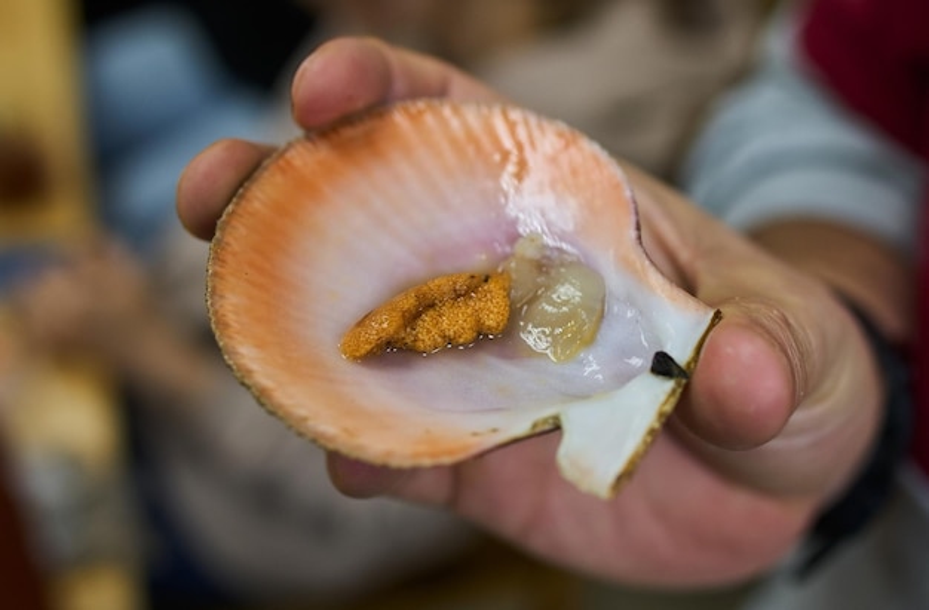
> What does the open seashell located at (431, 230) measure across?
~0.088 m.
